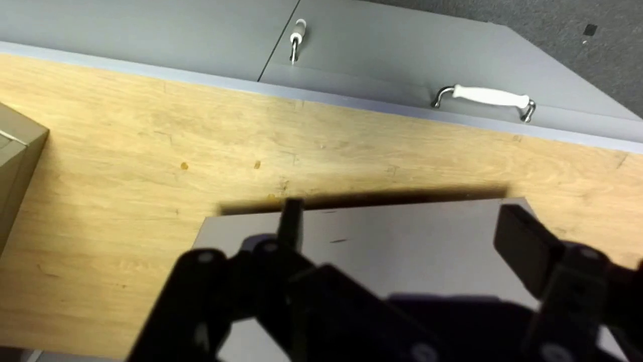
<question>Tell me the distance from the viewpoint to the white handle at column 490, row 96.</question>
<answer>Around 52.5 cm.</answer>
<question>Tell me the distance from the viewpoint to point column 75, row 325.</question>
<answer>Around 71.3 cm.</answer>
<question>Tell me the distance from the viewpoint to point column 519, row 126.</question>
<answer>Around 45.6 cm.</answer>
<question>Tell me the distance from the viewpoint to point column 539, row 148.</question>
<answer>Around 45.2 cm.</answer>
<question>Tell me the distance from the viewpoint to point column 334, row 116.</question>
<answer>Around 44.2 cm.</answer>
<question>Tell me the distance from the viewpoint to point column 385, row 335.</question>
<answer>Around 7.4 cm.</answer>
